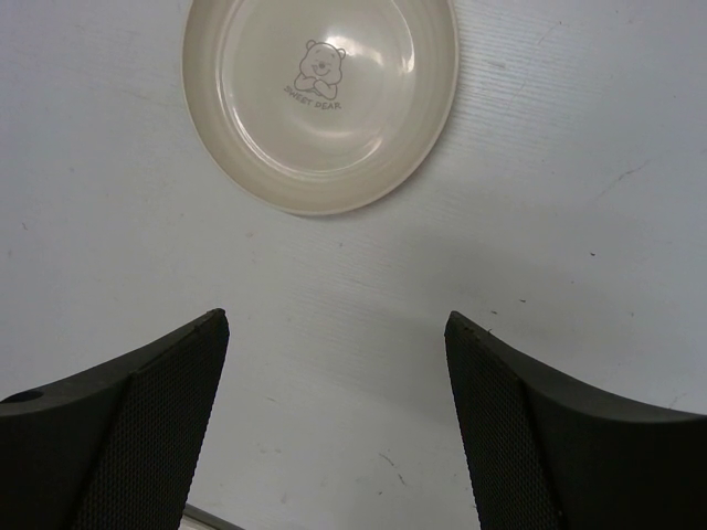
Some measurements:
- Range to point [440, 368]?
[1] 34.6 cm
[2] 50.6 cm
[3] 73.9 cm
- [1] 34.6 cm
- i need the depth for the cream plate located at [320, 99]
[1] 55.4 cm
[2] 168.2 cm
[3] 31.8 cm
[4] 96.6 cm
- [3] 31.8 cm
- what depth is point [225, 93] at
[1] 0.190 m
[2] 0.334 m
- [2] 0.334 m
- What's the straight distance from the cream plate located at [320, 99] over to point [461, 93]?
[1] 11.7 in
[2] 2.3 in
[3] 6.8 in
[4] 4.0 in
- [4] 4.0 in
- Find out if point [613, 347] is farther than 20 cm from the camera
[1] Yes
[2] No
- [1] Yes
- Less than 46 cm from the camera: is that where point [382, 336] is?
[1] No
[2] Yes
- [2] Yes
